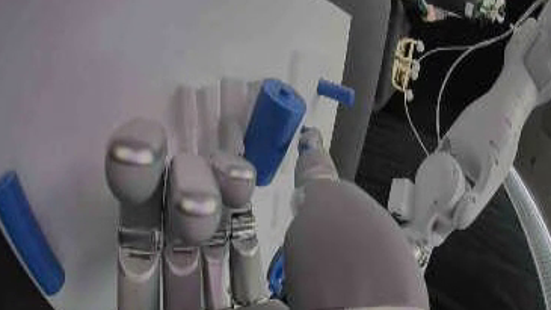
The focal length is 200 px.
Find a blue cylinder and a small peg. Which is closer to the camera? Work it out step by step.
Blue cylinder: pixel (270, 130), depth ≈ 13.1 cm
Small peg: pixel (335, 94), depth ≈ 20.4 cm
Comparison: 13.1 < 20.4
Closer to the camera: blue cylinder
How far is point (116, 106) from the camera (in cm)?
7.9
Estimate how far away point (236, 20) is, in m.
0.113
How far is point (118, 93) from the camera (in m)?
0.077
